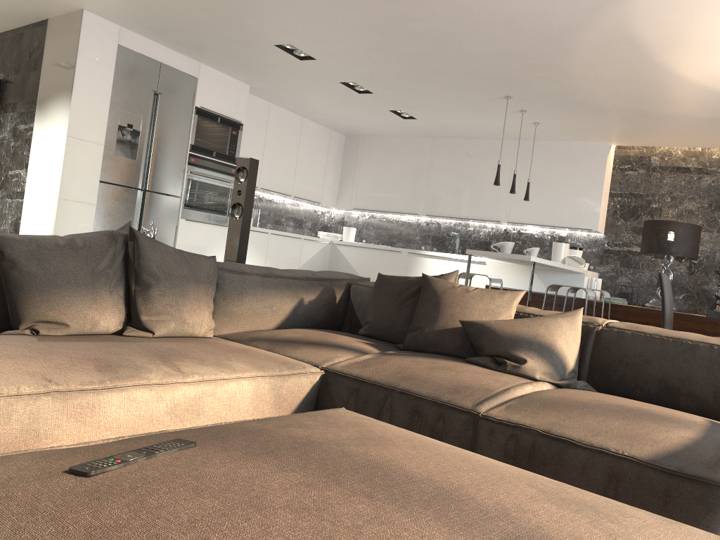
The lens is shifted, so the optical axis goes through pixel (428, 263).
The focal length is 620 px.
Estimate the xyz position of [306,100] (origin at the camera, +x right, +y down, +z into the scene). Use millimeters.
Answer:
(-1384, -1855, 7039)

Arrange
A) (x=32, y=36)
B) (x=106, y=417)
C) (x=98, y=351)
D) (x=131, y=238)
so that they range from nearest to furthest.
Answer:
(x=106, y=417)
(x=98, y=351)
(x=131, y=238)
(x=32, y=36)

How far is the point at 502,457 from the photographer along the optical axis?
1745 millimetres

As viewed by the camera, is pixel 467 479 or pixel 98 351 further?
pixel 98 351

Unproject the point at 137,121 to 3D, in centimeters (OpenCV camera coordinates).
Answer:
(-260, -127, 553)

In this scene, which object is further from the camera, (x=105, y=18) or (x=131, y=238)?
(x=105, y=18)

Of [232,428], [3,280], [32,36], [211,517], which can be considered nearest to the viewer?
[211,517]

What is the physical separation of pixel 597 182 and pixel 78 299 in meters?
6.07

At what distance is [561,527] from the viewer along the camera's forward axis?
3.10ft

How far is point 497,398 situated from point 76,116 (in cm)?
465

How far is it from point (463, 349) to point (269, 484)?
1.65 meters

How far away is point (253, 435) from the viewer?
119cm

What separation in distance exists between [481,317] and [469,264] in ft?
9.44

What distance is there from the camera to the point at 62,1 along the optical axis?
4.88 metres

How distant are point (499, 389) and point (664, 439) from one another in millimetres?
549

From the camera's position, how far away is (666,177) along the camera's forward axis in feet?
23.4

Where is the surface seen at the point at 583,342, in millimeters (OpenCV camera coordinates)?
(620, 315, 2472)

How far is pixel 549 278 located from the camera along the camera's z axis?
273 inches

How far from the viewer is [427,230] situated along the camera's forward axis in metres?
8.44

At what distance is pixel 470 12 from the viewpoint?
4077 millimetres

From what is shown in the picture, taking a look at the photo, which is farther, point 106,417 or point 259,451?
point 106,417

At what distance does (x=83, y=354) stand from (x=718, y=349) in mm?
2058

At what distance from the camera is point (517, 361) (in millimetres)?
2261
